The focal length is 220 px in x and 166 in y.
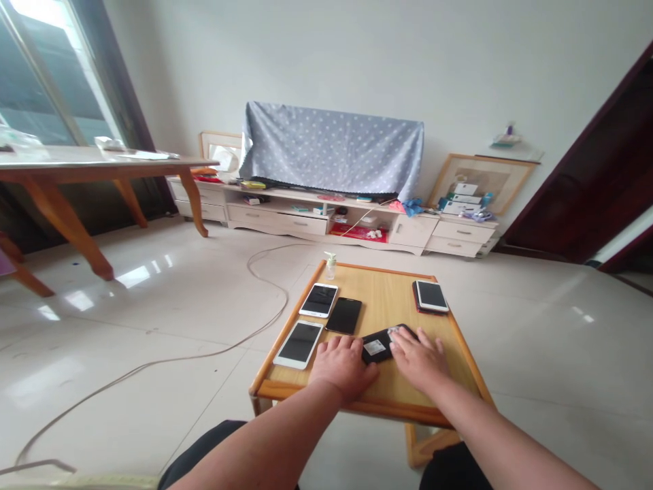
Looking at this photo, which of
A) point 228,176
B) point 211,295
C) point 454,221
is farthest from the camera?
point 228,176

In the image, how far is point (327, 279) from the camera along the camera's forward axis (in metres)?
0.708

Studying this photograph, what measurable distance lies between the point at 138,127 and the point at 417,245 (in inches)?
107.43

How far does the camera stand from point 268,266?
1644 mm

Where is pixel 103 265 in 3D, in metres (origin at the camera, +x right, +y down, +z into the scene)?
(-1.311, 0.162, 1.434)

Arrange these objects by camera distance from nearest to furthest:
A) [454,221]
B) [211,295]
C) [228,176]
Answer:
[211,295] → [454,221] → [228,176]

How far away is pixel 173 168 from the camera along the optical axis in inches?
58.48

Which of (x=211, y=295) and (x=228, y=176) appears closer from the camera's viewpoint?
(x=211, y=295)

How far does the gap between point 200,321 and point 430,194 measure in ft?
7.211

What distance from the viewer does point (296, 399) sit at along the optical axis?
281 millimetres

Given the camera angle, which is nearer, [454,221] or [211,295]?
[211,295]

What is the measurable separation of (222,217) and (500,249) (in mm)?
2905

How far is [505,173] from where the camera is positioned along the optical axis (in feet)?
5.909

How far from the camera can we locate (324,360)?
0.399 m

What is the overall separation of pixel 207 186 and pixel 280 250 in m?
0.997

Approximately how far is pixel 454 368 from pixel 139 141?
2.983 meters

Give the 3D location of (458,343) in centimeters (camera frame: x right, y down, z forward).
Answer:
(31.8, 31.3, 48.0)

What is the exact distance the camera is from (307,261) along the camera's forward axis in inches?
66.35

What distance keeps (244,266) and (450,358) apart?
150.4cm

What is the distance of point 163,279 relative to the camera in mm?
1587

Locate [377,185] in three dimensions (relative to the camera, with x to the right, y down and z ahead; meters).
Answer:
(0.427, -0.652, 1.785)

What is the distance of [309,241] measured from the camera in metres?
1.991
